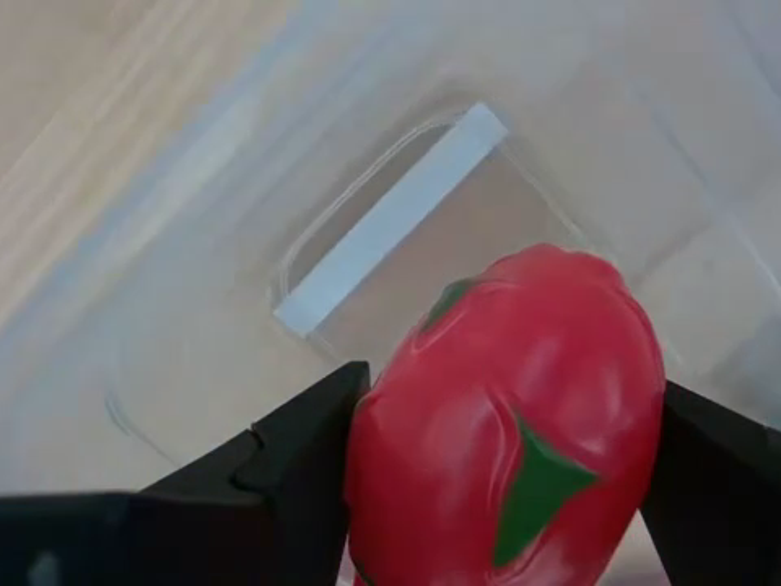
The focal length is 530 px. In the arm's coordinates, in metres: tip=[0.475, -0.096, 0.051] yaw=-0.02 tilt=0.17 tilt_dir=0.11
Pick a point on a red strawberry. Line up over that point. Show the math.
Red strawberry: pixel (506, 432)
Going straight down, the gripper lands at: (495, 390)
Gap right in the picture ≈ -0.007 m, after correcting for the viewing angle (in raw pixels, the point is right of the landing spot)
Gap up in the picture ≈ 0.012 m, after correcting for the viewing angle (in raw pixels, the point is below the landing spot)
Picture right, in the arm's axes = (cos(yaw), sin(yaw)) = (cos(-0.02), sin(-0.02)) = (1.000, -0.020)
Picture up, in the arm's axes = (-sin(yaw), cos(yaw)) = (0.020, 1.000)
Move = gap right · picture right + gap up · picture up = -0.007 · (1.000, -0.020) + 0.012 · (0.020, 1.000) = (-0.007, 0.012) m
Goal = tip + move = (0.475, -0.096) + (-0.007, 0.012) = (0.468, -0.084) m
Length of the move = √((-0.007)² + 0.012²) = 0.014 m
Lined up to begin with (within 0.02 m)? 0.014 < 0.02, so yes
